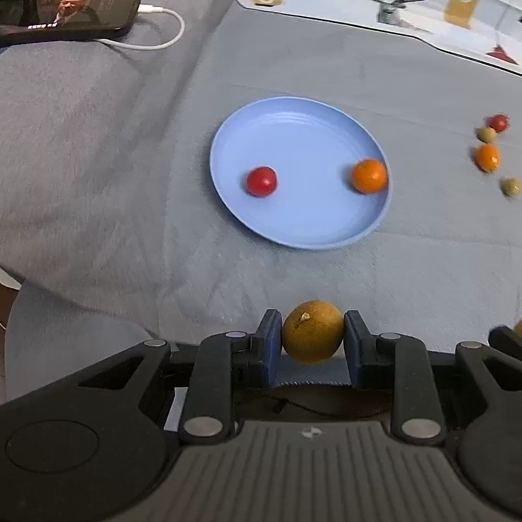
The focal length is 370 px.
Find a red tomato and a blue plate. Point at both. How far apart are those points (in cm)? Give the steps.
Red tomato: pixel (262, 180), depth ≈ 35.7 cm
Blue plate: pixel (309, 142), depth ≈ 41.6 cm
Offset in the image plane ≈ 6.9 cm
Depth offset = 41.6 − 35.7 = 5.9 cm
Total distance = √(offset in the image plane² + depth offset²) = √(6.9² + 5.9²) = 9.1 cm
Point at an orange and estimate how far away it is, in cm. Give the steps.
Location: (368, 178)
Edge pixels: (351, 176), (387, 176)
Apparent size = 387 − 351 = 36 px
Physical size ≈ 3.9 cm
Distance from the camera = focal length × physical size ÷ apparent size = 370 × 3.9 ÷ 36 = 40.1 cm
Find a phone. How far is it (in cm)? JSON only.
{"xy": [69, 11], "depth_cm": 22.0}
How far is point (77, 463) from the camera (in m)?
0.04
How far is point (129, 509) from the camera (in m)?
0.04
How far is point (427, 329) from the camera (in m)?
0.36
